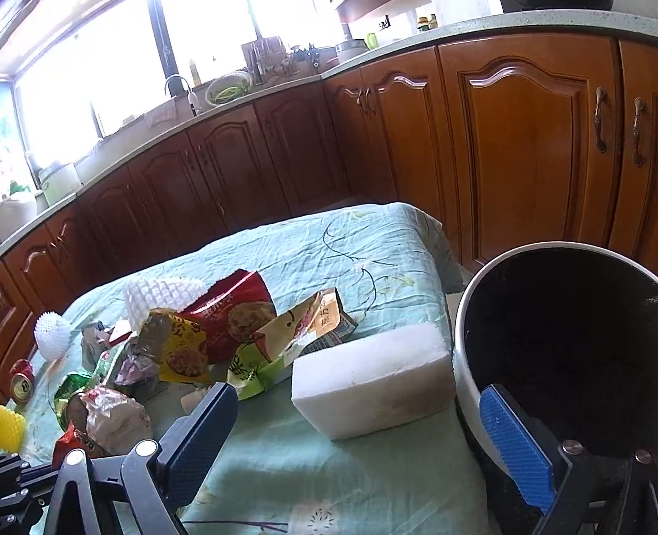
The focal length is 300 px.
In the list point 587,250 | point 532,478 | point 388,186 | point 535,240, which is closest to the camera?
point 532,478

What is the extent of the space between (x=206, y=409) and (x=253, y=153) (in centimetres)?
150.0

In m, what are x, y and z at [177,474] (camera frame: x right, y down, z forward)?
(-0.045, 0.056, 0.061)

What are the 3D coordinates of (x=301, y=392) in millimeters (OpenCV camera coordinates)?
(-14, 60, 134)

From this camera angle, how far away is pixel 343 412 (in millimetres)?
136

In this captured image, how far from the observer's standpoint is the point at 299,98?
134.2cm

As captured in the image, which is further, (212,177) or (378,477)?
(212,177)

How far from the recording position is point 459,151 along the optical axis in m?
0.69

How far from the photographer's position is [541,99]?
1.243 ft

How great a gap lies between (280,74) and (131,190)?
1.09 m

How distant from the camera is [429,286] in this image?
24.4 centimetres

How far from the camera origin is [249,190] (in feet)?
4.86

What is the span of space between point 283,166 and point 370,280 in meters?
1.36

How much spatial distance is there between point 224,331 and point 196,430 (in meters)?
0.16

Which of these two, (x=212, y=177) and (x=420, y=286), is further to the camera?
(x=212, y=177)

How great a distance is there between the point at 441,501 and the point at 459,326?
3.92 inches

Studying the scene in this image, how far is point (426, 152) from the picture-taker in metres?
0.84

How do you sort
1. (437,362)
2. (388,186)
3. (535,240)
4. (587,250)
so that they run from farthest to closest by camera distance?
(388,186)
(535,240)
(587,250)
(437,362)

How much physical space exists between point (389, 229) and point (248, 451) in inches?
10.55

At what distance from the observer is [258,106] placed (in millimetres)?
1305

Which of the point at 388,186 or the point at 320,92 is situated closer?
the point at 388,186

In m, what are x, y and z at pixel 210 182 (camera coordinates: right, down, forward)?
(-0.609, -0.445, 1.396)

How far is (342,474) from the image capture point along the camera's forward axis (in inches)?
5.17
